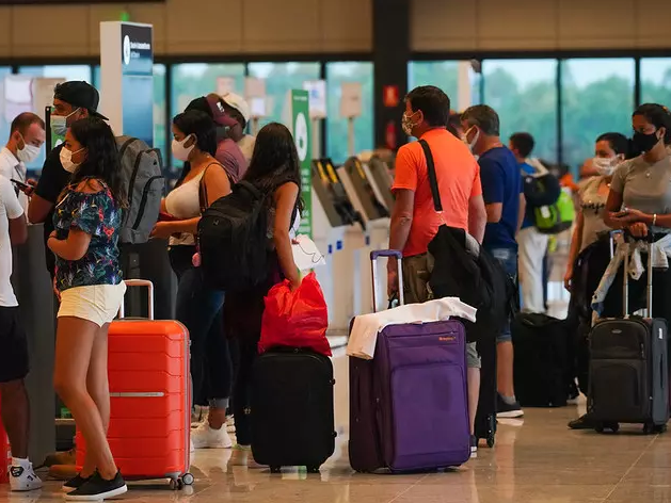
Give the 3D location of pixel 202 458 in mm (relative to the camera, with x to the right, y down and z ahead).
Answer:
(-551, 857, 11392)

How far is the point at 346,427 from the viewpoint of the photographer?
13159mm

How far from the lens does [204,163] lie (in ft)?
38.4

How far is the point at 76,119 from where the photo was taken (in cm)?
993

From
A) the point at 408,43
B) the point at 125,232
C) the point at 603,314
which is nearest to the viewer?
the point at 125,232

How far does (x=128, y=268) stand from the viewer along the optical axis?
1203 centimetres

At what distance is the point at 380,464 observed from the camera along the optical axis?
10.5 m

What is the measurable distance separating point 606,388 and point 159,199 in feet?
7.78

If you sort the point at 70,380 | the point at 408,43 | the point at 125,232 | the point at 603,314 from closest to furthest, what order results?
the point at 70,380 < the point at 125,232 < the point at 603,314 < the point at 408,43

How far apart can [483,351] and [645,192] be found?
1430 mm

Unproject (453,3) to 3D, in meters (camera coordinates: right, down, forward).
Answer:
(1.81, -3.80, 42.26)

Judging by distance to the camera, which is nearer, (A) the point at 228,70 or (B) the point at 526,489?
(B) the point at 526,489

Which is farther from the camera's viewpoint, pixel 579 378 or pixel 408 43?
pixel 408 43

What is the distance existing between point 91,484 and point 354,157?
13.4 metres

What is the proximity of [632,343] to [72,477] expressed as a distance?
3255 millimetres

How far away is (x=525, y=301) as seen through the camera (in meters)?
22.5

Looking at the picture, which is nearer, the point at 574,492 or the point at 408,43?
the point at 574,492

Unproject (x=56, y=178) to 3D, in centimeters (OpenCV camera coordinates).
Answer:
(-100, -26, 982)

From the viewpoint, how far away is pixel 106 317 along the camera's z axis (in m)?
9.25

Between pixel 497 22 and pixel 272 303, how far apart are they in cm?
3199

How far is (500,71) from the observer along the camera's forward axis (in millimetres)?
43233

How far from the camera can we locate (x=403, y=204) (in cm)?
1111

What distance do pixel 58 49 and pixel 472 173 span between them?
3225 centimetres
